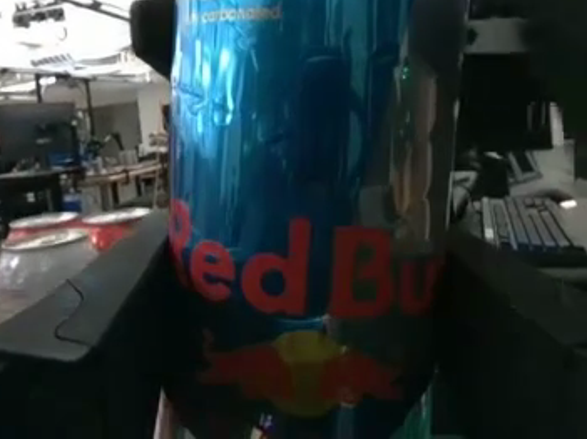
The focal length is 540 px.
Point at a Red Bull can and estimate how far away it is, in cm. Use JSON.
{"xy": [318, 156], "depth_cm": 7.5}
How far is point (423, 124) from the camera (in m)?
0.08
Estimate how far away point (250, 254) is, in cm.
7.8
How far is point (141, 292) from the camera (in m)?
0.08
